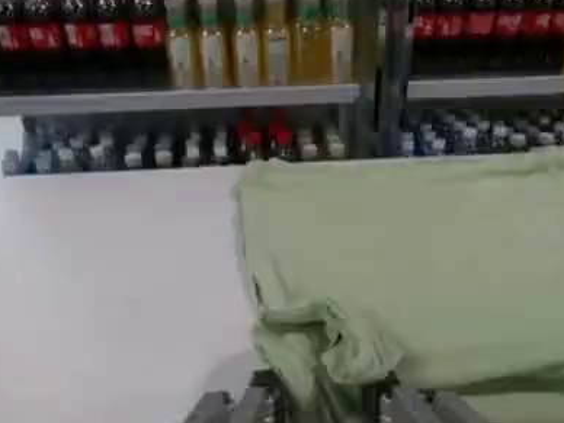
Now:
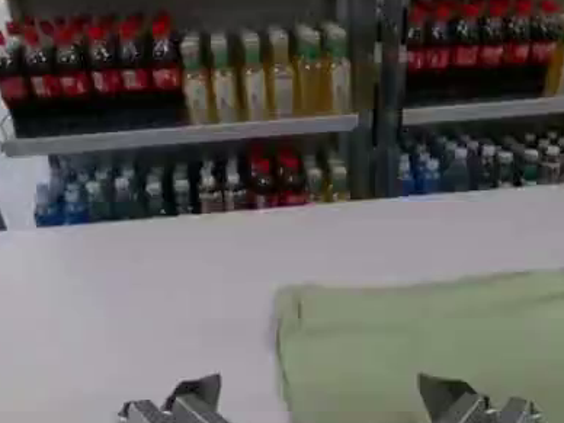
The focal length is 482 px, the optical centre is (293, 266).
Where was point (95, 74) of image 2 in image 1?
[68, 27]
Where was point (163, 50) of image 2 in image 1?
[145, 3]
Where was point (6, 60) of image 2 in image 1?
out of view
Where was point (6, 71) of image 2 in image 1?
out of view
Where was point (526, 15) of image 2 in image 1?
out of view
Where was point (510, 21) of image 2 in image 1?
out of view
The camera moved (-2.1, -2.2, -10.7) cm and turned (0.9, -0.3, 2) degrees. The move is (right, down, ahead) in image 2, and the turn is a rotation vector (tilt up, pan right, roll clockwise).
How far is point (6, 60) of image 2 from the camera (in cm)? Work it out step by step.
In image 1: out of view, so can't triangulate
Depth by eye: about 108.9 cm
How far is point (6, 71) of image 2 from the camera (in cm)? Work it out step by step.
In image 1: out of view, so can't triangulate
Depth by eye: about 109.4 cm
